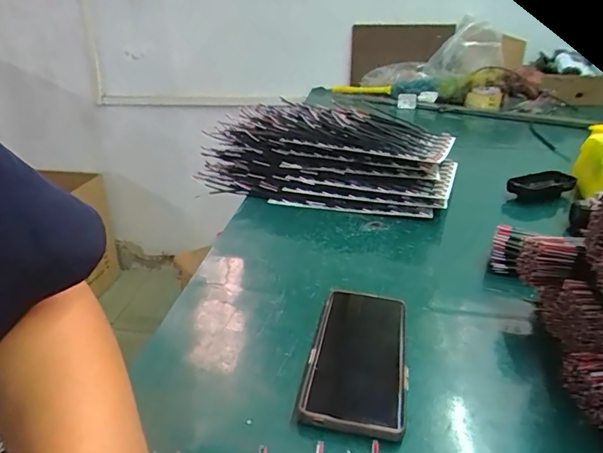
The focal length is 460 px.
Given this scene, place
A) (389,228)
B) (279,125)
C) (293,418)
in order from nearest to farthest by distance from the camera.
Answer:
(293,418), (389,228), (279,125)

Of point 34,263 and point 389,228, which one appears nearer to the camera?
point 34,263

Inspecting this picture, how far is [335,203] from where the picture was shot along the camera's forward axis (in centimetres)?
66.9

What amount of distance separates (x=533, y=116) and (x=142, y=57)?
4.065 feet

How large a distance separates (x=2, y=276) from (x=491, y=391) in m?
0.485

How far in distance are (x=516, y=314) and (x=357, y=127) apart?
0.371 metres

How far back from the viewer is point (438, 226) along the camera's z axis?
2.043 feet

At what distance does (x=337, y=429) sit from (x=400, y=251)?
0.932 ft

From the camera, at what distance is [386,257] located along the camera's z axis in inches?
21.71

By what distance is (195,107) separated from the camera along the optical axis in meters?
1.415

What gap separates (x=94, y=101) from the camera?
1.590m

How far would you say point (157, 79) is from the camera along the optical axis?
1587mm

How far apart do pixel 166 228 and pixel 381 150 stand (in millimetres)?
1216

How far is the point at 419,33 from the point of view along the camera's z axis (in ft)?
4.056

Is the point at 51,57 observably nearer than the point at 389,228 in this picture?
No

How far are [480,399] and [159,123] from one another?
1.309 meters

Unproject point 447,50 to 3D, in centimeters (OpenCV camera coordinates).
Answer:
(35.4, -42.6, 112.1)

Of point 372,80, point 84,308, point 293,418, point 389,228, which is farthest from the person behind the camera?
point 372,80

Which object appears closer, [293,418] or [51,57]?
[293,418]

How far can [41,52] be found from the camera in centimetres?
156.4

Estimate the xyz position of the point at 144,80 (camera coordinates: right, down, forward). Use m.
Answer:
(-0.545, -0.507, 1.606)

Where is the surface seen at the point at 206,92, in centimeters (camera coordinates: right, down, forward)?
(-31.7, -44.6, 154.5)

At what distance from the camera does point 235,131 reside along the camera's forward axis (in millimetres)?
762
